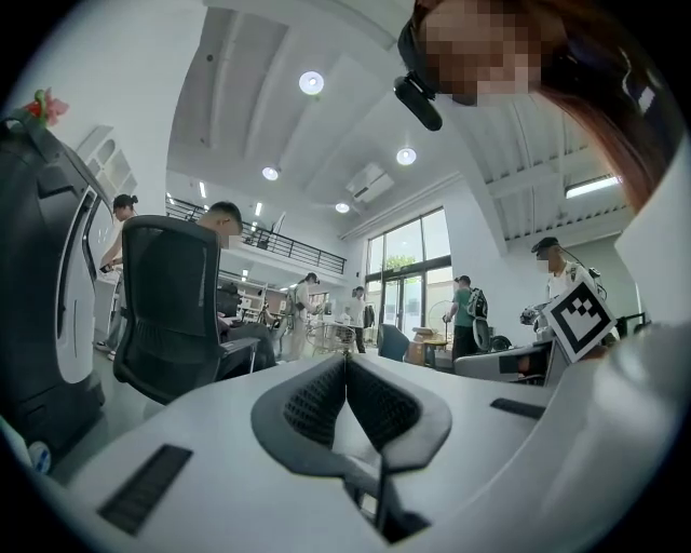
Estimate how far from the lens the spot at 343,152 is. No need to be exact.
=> Approximately 4.24 m.
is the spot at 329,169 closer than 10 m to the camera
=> Yes.
